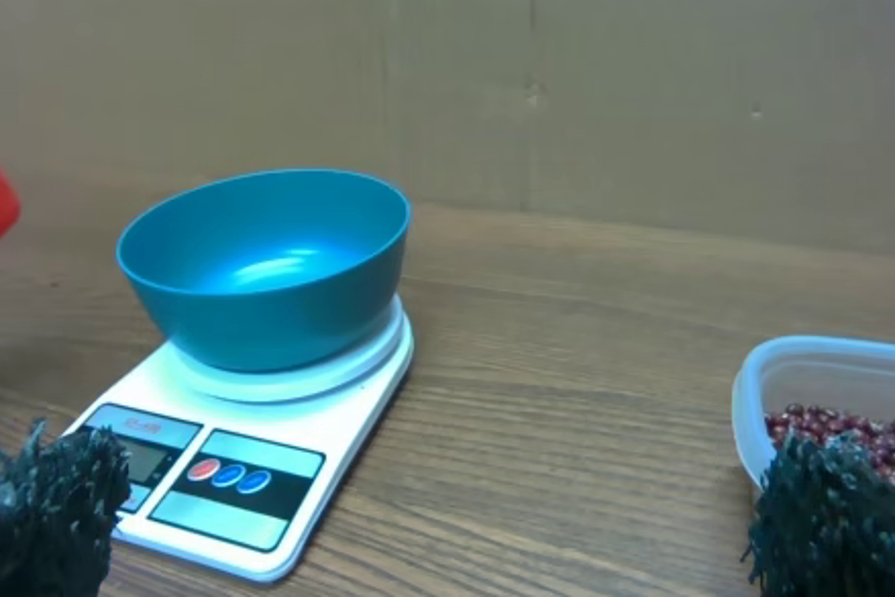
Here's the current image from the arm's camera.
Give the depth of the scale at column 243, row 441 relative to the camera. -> 0.339 metres
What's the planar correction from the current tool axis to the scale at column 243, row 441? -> 0.107 metres left, 0.169 metres down
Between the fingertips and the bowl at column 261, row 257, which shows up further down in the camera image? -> the fingertips
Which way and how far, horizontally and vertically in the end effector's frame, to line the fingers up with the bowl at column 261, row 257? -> 0.133 metres left, 0.139 metres down
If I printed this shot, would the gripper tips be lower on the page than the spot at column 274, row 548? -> no
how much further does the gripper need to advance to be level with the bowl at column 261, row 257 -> 0.337 metres
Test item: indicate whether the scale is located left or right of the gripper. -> left
